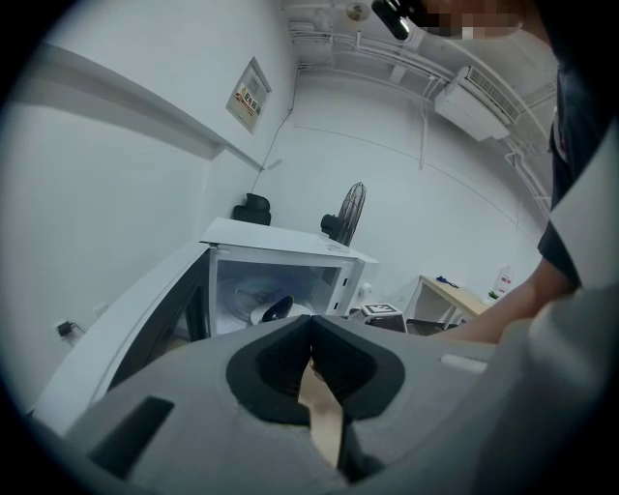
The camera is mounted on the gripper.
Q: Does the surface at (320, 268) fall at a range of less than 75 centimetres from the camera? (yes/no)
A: yes
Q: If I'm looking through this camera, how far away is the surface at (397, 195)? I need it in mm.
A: around 1546 millimetres
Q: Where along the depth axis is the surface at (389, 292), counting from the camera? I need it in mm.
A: around 1778 millimetres
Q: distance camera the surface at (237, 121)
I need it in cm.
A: around 85.9 centimetres
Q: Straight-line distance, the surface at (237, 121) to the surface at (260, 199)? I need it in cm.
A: around 78.0 centimetres
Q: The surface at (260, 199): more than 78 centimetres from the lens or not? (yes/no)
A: yes
